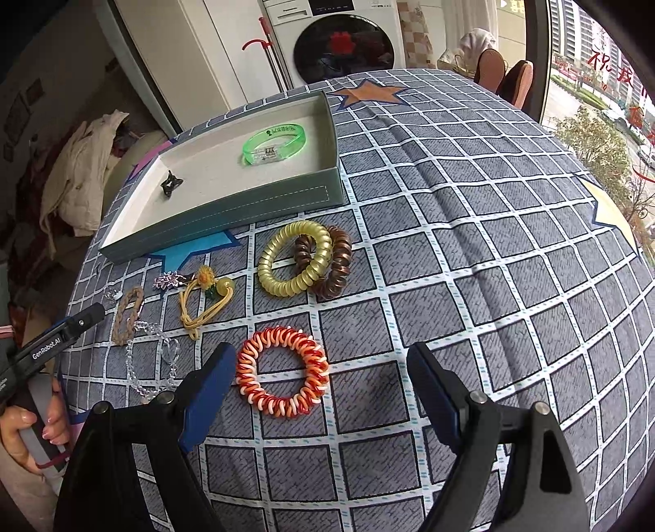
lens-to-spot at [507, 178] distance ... 0.172 m
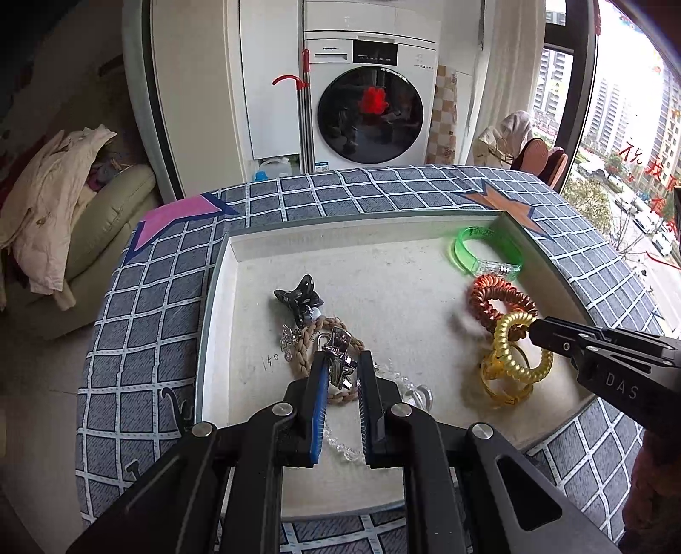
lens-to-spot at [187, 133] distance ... 0.664 m
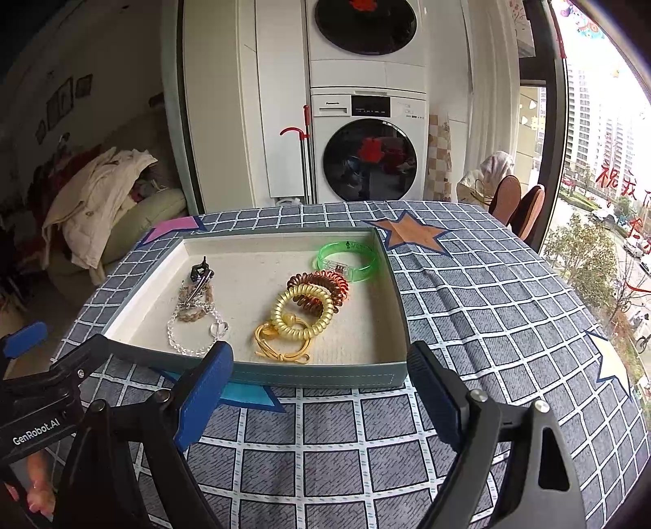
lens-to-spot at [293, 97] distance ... 1.019 m
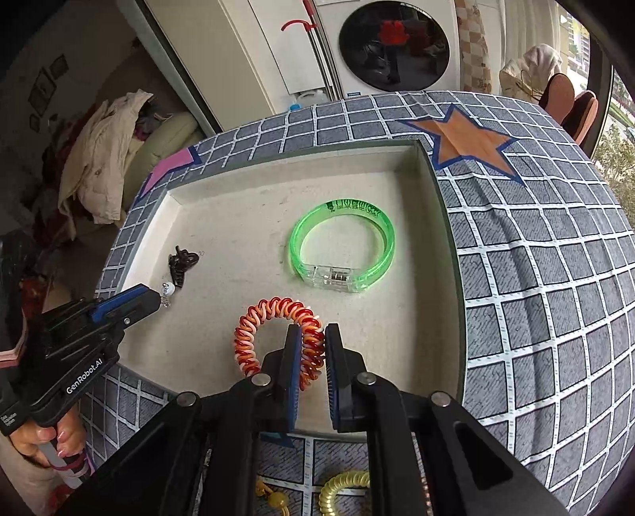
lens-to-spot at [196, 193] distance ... 0.260 m
